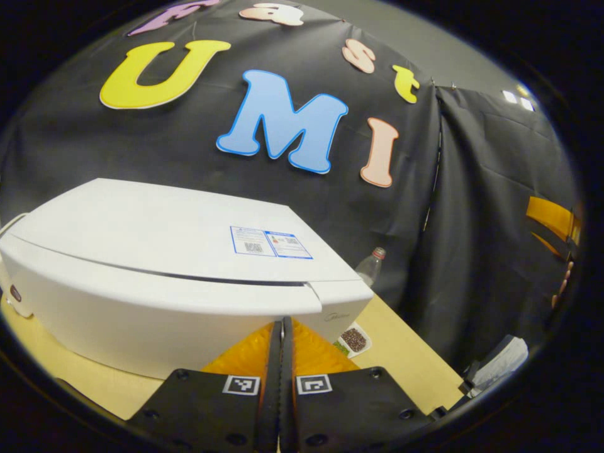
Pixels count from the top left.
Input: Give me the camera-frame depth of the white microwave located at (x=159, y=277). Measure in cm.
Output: Approx. 11.6 centimetres
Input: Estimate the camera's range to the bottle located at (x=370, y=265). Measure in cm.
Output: Approx. 46.5 centimetres
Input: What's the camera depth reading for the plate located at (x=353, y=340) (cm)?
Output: Approx. 41.9 centimetres
